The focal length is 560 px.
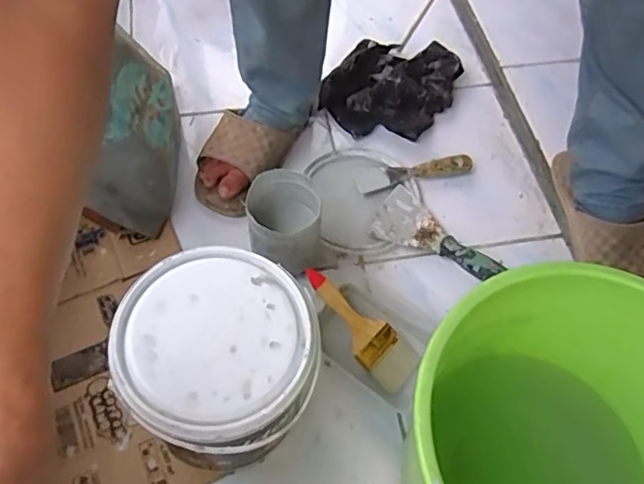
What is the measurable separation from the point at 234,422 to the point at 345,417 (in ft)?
0.726

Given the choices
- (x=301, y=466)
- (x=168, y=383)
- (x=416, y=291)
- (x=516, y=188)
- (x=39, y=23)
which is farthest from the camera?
(x=516, y=188)

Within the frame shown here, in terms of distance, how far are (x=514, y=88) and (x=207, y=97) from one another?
533 millimetres

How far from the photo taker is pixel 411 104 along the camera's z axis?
2.910ft

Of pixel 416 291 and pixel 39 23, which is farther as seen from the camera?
pixel 416 291

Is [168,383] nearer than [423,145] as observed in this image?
Yes

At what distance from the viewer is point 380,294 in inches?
28.66

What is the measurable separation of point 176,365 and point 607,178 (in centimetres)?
57.7

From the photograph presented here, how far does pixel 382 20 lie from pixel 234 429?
80.8 cm

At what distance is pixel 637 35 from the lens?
600mm

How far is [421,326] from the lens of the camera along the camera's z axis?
682mm

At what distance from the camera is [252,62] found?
73.1 cm

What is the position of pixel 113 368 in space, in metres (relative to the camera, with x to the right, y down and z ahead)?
(-0.178, 0.108, 0.482)

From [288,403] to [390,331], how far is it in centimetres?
22.5

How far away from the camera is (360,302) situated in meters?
0.695

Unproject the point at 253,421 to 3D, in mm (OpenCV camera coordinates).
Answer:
(-57, 149, 468)

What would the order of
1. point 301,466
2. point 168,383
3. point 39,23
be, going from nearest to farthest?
point 39,23 → point 168,383 → point 301,466

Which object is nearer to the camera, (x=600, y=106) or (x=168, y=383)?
(x=168, y=383)

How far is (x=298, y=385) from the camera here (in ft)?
1.604

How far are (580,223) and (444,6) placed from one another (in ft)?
1.766

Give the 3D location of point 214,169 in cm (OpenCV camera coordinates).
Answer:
(-15.1, -10.1, 79.4)

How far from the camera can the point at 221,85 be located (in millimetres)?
1041

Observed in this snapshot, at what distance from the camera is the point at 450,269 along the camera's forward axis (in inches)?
29.21
